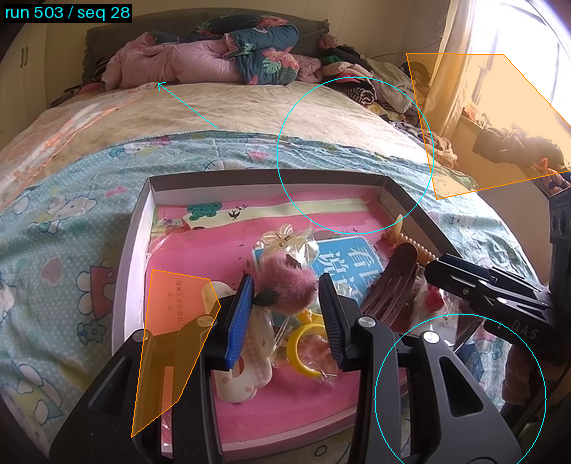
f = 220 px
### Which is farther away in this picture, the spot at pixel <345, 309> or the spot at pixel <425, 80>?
the spot at pixel <425, 80>

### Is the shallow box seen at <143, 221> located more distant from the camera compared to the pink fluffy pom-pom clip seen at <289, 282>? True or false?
true

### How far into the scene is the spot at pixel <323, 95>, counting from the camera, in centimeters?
92.0 centimeters

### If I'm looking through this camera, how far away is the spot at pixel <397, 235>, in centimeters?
21.7 centimeters

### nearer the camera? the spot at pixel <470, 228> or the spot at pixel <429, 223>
the spot at pixel <429, 223>

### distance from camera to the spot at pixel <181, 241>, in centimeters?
18.0 centimeters

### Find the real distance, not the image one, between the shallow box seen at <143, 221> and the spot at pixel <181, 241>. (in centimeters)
4.0 centimeters

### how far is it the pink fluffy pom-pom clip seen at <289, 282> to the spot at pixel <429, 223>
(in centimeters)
20.3 centimeters

